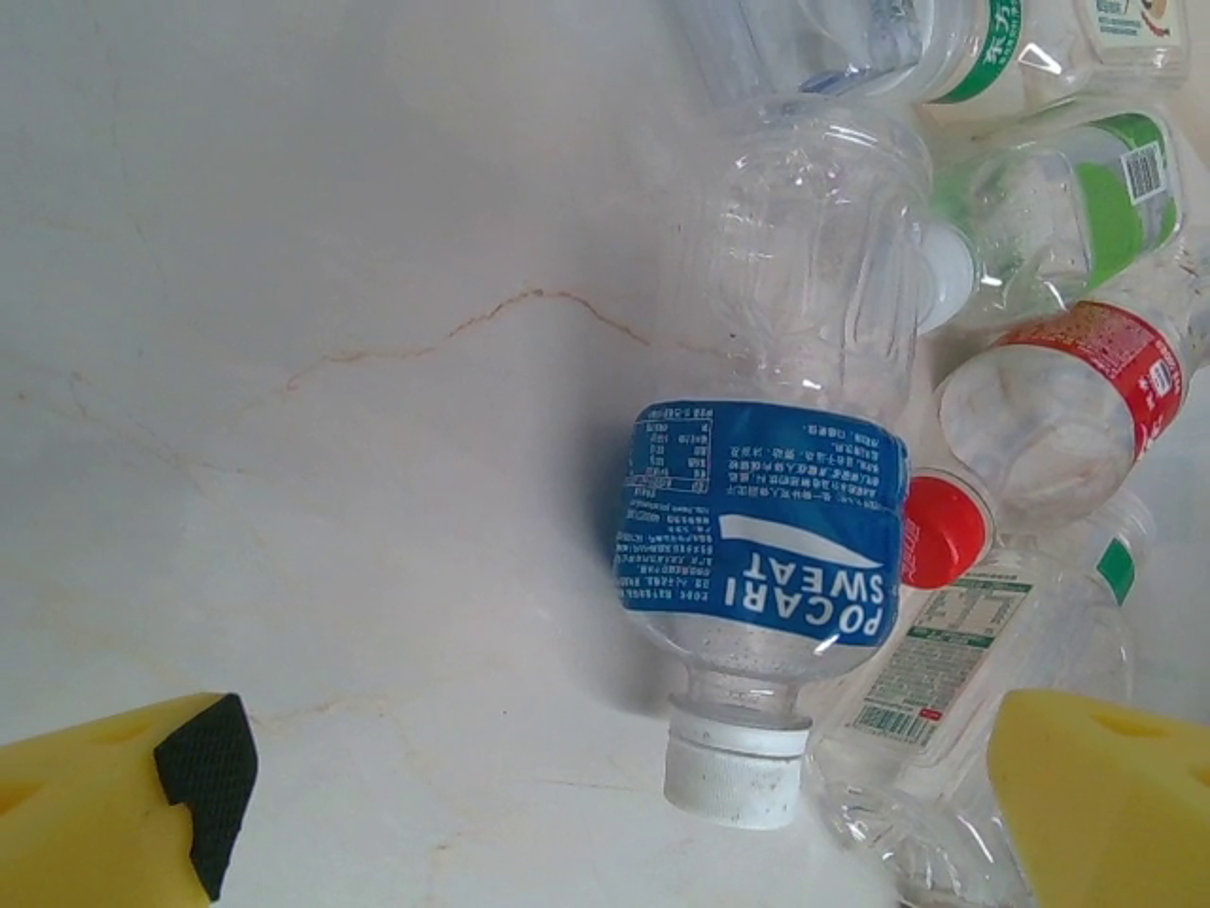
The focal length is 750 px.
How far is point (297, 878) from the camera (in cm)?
14.4
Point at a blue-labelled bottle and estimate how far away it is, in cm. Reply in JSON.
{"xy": [762, 530], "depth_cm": 15.1}
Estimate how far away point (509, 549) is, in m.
0.174
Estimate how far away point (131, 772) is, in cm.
7.3
